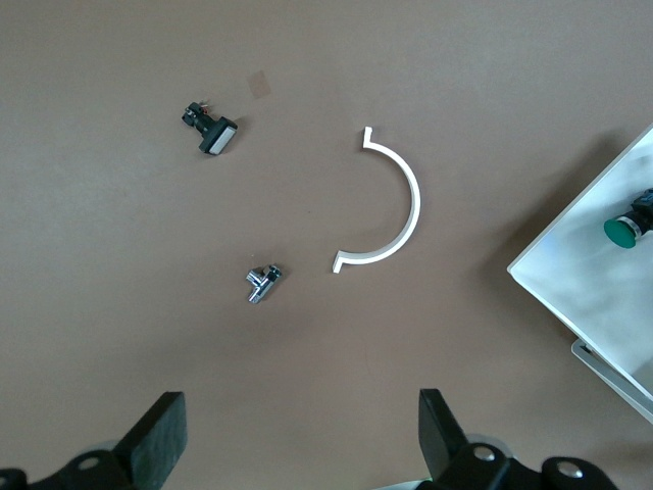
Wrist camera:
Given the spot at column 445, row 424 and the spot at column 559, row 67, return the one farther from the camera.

The spot at column 559, row 67

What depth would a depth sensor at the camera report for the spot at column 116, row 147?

Approx. 52.1cm

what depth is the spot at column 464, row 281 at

Approx. 55.1cm

